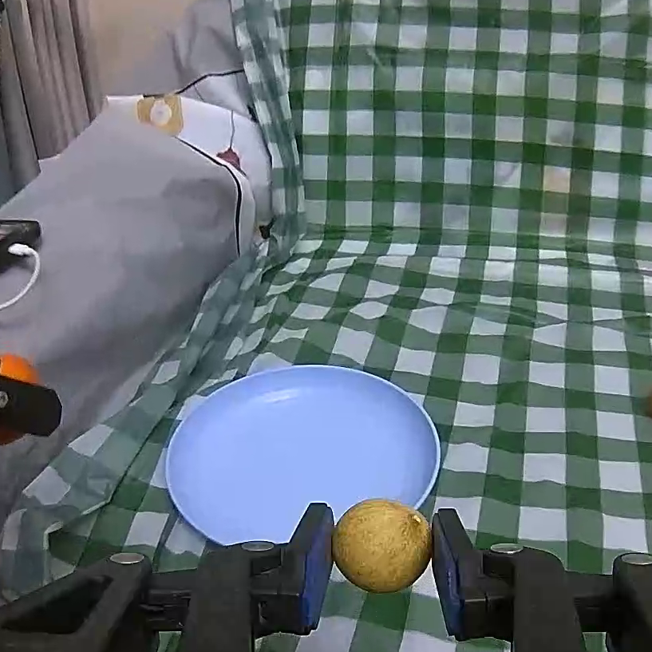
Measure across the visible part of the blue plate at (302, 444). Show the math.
True span ≈ 19.5 cm
Edge pixels: (165, 481), (429, 417)
Span in pixels = √((429 - 165)² + (481 - 417)²) = 272 px
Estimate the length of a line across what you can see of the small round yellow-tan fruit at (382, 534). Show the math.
True span ≈ 2.1 cm
Edge pixels: (382, 499), (382, 594)
Span in pixels = 594 - 499 = 95 px
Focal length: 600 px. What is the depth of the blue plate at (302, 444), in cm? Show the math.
Distance from the camera = focal length · true span / span in pixels = 600 · 19.5 / 272 = 43.0 cm
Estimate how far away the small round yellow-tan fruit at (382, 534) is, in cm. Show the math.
Distance from the camera = focal length · true span / span in pixels = 600 · 2.1 / 95 = 13.3 cm
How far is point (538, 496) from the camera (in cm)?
40.3
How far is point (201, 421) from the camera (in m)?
0.444
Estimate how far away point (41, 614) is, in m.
0.071
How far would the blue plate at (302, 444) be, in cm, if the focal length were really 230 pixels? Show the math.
Distance from the camera = focal length · true span / span in pixels = 230 · 19.5 / 272 = 16.5 cm
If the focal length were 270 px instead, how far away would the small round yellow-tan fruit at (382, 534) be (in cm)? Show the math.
Distance from the camera = focal length · true span / span in pixels = 270 · 2.1 / 95 = 6.0 cm
